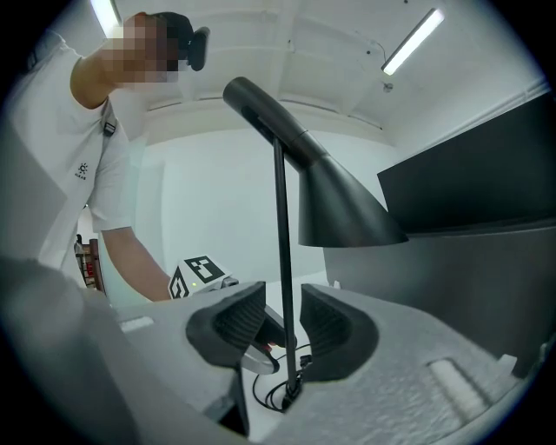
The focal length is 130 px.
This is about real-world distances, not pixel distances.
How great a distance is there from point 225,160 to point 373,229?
5.718 feet

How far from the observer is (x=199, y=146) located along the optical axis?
1.441 meters

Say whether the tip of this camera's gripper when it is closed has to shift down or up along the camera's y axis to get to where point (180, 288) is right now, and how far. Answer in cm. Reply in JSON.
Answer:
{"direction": "down", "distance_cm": 4.3}

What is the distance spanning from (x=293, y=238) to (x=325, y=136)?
1.645 meters

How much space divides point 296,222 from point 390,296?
50.26 inches

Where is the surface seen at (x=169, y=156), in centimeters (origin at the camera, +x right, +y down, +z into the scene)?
(-148.1, -85.9, 135.2)

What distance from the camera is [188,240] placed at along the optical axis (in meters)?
1.304

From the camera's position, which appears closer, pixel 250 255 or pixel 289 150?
pixel 289 150

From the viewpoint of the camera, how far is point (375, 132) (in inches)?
91.30

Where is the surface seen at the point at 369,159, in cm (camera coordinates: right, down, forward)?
(156.0, -105.5, 191.3)

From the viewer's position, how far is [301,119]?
195.3cm

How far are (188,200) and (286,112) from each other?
163.1cm

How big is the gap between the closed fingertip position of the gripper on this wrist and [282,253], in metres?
0.035

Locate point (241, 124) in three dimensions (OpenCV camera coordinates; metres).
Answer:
(-0.600, -1.496, 1.755)

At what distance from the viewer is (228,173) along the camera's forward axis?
57.70 inches

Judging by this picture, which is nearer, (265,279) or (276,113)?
(276,113)

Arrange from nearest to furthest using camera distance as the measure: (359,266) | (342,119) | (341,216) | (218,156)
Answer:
(341,216) < (359,266) < (218,156) < (342,119)

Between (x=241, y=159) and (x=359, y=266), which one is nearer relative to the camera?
(x=359, y=266)

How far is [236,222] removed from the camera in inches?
55.99

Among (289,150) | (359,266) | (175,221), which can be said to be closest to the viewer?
(289,150)

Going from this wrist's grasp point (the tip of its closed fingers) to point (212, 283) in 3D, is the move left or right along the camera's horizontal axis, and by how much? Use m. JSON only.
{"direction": "left", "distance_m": 0.092}

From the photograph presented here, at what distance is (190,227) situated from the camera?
1325 millimetres

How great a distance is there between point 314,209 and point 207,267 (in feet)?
0.644

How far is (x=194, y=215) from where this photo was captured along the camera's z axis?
4.412 ft

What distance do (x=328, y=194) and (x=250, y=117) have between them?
0.131m

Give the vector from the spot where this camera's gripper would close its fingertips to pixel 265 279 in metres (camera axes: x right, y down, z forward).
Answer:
(-0.160, 0.621, 1.299)

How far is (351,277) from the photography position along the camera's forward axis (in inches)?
17.24
